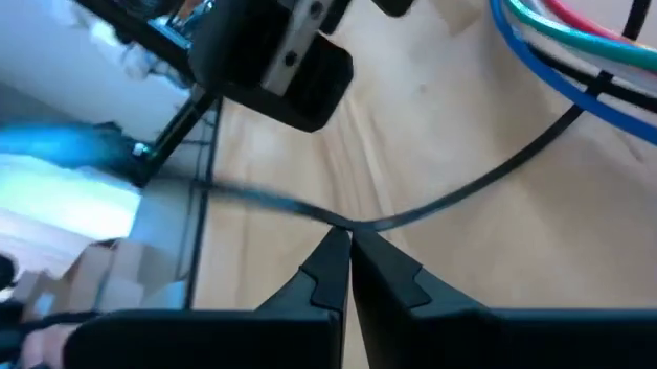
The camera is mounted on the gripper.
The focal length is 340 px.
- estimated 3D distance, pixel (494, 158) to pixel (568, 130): 2.7cm
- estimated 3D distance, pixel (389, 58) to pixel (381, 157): 8.2cm
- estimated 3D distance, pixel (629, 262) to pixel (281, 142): 24.8cm
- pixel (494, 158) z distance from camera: 13.9cm
